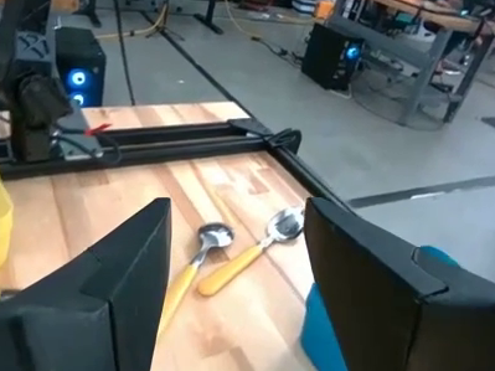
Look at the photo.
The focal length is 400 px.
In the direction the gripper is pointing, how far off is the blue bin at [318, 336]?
174 mm
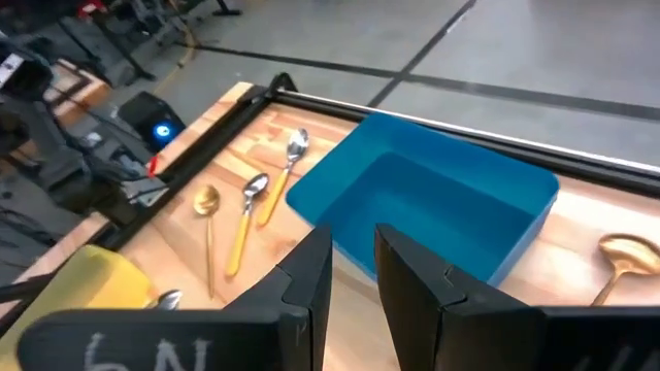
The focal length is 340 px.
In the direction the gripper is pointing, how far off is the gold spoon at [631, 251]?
166 mm
